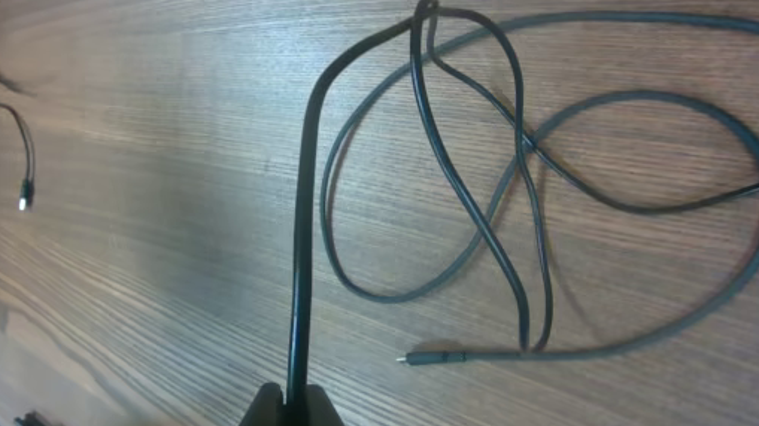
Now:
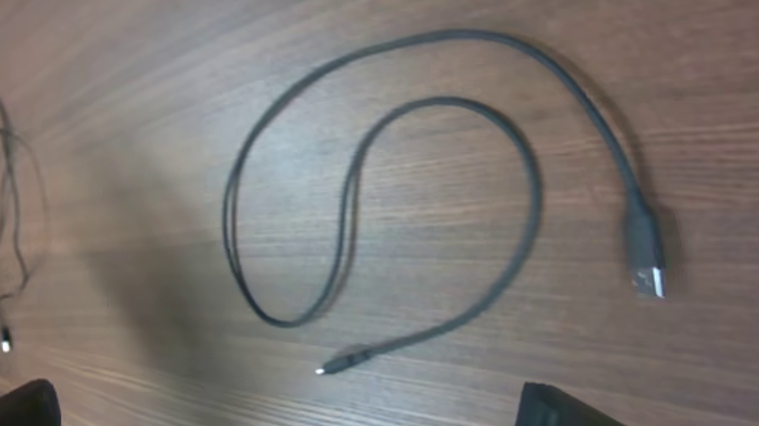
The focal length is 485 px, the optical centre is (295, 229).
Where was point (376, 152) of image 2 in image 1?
[562, 139]
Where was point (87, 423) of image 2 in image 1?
[77, 331]
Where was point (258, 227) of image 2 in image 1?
[369, 181]
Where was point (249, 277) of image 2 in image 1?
[337, 234]
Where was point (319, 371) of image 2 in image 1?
[400, 359]
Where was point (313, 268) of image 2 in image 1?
[426, 246]
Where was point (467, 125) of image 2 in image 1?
[702, 141]
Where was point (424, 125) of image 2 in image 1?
[641, 125]
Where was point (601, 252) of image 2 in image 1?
out of view
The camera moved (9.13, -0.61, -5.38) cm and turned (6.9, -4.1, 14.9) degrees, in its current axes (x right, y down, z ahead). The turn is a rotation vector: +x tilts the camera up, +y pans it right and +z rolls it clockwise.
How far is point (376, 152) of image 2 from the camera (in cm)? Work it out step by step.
Same point in image 1: (562, 139)
Lens distortion: small
Corrected for the turn = (562, 139) rotated by (-6.9, 4.1, -14.9) degrees = (576, 124)
Shift in x = 576 - 376 = 200 px
Pixels from centre = 576 - 295 = 281 px
Depth = (focal length * move right - pixels from centre * move ahead) / shift = (485 * 9.13 - 281 * (-5.38)) / 200 = (4428.05 - (-1511.78)) / 200 = 5939.83 / 200 = 29.7 cm
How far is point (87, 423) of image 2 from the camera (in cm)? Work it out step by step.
Same point in image 1: (77, 331)
Lens distortion: small
Corrected for the turn = (77, 331) rotated by (-6.9, 4.1, -14.9) degrees = (151, 439)
Shift in x = 151 - 87 = 64 px
Pixels from centre = 151 - 295 = -144 px
Depth = (focal length * move right - pixels from centre * move ahead) / shift = (485 * 9.13 - (-144) * (-5.38)) / 64 = (4428.05 - 774.72) / 64 = 3653.33 / 64 = 57.1 cm
